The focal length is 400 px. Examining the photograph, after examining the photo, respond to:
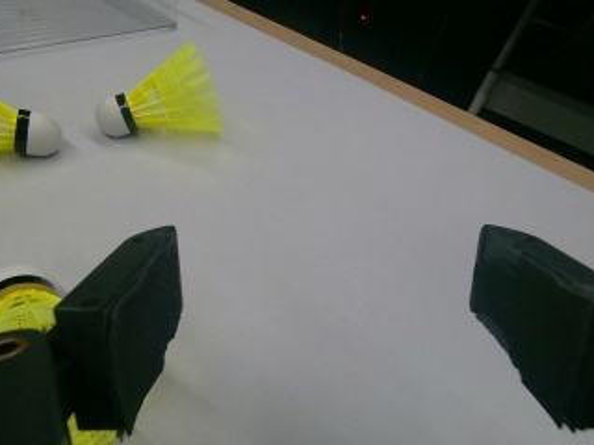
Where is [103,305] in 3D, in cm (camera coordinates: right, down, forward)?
(-3.0, 1.3, 6.2)

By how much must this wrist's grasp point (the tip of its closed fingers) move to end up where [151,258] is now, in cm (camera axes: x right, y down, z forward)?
(-3.6, -0.1, -3.3)

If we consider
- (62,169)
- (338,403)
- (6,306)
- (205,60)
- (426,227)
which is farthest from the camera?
(205,60)

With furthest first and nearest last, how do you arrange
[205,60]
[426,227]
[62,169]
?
1. [205,60]
2. [426,227]
3. [62,169]

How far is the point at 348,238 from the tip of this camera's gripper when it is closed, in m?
0.14

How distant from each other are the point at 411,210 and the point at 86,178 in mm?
216

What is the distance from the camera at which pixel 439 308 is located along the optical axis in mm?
228

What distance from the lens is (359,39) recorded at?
6.247 ft

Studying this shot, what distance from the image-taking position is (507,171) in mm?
357

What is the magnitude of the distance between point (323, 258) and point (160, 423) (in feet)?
0.40

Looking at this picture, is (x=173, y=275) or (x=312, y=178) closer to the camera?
(x=173, y=275)

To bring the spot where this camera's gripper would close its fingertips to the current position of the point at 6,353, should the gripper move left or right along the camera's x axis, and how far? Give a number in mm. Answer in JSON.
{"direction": "left", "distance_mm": 51}

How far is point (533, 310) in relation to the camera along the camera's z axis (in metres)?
0.08

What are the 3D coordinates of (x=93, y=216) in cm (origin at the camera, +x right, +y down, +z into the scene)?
(-11.4, -0.4, 22.4)

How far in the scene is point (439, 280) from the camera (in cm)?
24.4

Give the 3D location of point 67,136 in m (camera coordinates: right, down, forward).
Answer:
(-0.156, -0.059, 0.270)

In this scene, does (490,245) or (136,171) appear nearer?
(490,245)

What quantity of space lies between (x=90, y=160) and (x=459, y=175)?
0.28 meters

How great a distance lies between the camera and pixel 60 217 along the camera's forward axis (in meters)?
0.22

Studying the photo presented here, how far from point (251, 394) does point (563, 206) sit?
0.30 meters

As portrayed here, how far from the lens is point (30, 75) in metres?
0.31

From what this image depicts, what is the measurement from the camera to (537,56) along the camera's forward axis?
4.526 feet

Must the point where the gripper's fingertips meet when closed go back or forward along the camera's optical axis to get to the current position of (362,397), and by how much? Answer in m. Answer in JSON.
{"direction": "forward", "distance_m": 0.069}

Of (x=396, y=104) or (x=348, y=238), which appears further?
(x=396, y=104)

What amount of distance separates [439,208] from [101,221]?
0.23m

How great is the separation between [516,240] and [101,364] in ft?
0.27

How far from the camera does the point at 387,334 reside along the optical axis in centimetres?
20.9
